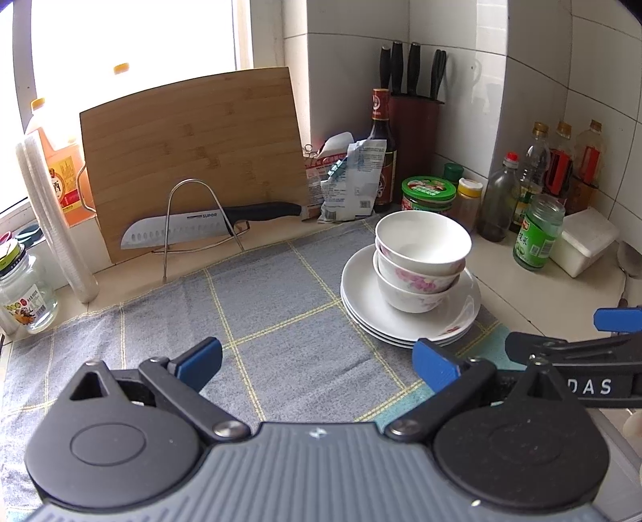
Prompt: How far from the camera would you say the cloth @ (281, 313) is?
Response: Close to 38.8 centimetres.

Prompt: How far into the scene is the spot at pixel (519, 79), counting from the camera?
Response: The camera is 36.6 centimetres from the spot at pixel (519, 79).

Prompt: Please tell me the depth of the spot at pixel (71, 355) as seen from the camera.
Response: I'd say 31.2 centimetres.

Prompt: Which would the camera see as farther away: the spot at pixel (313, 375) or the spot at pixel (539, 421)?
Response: That's the spot at pixel (313, 375).

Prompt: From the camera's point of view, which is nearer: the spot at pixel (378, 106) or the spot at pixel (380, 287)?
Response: Going with the spot at pixel (380, 287).

